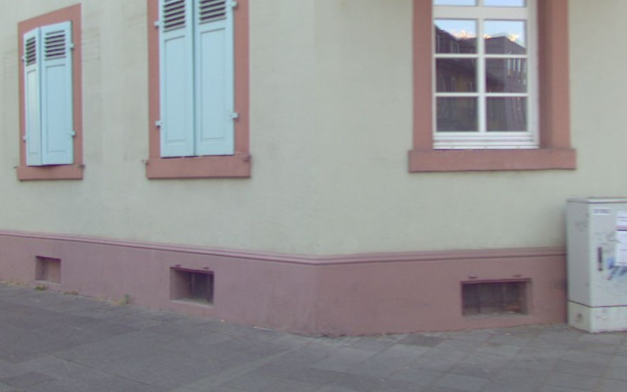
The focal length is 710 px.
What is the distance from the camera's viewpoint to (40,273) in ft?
28.1

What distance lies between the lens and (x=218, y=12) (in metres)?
6.42

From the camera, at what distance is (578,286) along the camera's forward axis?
6.05 metres

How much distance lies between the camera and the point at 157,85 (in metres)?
7.03

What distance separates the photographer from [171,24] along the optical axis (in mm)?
6767

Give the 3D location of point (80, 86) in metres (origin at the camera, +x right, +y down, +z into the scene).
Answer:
(-2.65, -1.20, 7.86)

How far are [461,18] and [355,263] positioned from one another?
2.23 metres

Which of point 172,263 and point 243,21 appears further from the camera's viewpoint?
point 172,263

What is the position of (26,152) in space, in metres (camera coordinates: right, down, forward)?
(-3.55, -0.52, 8.57)

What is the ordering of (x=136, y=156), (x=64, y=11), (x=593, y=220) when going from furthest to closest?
1. (x=64, y=11)
2. (x=136, y=156)
3. (x=593, y=220)

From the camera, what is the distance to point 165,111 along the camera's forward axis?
6.92 meters

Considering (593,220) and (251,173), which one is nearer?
(593,220)

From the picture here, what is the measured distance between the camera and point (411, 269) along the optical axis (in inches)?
231

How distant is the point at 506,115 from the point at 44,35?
17.4ft

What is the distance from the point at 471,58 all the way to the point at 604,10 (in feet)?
3.92

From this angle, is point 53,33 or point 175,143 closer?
point 175,143

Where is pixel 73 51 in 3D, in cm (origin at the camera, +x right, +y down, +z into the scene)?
(-275, -161, 788)

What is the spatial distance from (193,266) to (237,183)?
930mm

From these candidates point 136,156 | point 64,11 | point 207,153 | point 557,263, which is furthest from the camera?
point 64,11

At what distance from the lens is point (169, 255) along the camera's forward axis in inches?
272

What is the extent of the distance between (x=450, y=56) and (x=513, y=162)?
1.01 metres

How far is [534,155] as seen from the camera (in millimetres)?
6086

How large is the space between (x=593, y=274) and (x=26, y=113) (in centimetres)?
653
